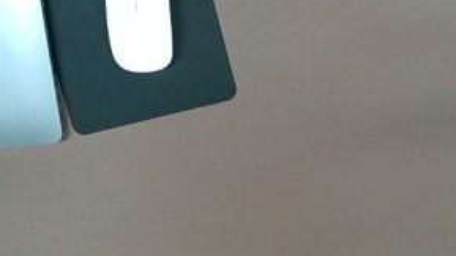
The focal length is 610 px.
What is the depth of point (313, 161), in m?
0.59
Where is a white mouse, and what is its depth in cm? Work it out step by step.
Location: (139, 16)
Edges: (106, 13), (169, 8)
Size in the image = sqrt((169 - 106)^2 + (13 - 8)^2) = 63 px
Real size ≈ 5.8 cm
Distance = focal length * real size / size in the image = 610 * 5.8 / 63 = 56.2 cm
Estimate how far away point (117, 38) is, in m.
0.56
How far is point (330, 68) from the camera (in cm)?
58.0
